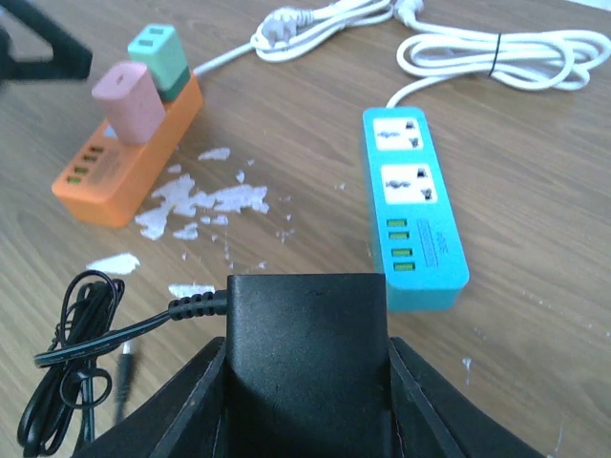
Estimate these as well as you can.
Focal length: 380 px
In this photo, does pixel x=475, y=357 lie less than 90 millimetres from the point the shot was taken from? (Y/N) N
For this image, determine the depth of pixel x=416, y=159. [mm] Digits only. 264
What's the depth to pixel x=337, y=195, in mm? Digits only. 288
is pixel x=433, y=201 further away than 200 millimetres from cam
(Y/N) Y
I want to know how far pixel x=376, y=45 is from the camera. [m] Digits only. 0.403
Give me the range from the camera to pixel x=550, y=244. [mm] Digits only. 256
